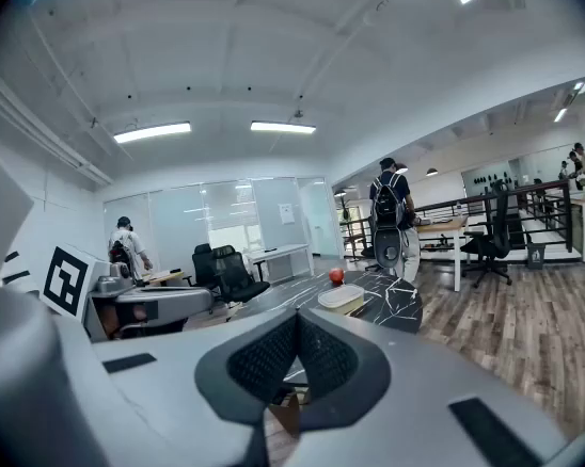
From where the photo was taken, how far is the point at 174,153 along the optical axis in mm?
2798

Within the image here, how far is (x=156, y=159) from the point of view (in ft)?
8.650

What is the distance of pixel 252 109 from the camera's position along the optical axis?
105.39 inches

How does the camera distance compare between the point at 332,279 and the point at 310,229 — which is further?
the point at 310,229

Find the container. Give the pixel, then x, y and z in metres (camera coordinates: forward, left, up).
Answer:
[342,296], at (0.637, -0.207, -0.268)

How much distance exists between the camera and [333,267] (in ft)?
12.294

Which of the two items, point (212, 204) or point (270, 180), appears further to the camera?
point (270, 180)

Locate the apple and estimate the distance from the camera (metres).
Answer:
[335,275], 0.838 metres

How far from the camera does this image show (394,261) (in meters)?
1.567

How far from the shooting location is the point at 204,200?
3.061 meters

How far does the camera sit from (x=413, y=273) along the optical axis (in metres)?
1.585

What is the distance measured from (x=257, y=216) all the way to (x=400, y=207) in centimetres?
278.7

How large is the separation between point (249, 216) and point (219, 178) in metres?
1.068

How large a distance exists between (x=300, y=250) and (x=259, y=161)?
234.6 centimetres

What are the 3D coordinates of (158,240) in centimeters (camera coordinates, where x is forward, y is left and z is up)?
(261.9, 258.8, -14.9)

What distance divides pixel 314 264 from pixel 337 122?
3812 mm

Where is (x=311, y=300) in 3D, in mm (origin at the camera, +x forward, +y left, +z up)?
(720, -86, -312)

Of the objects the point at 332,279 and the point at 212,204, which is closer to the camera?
the point at 332,279

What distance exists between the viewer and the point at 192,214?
9.678 ft
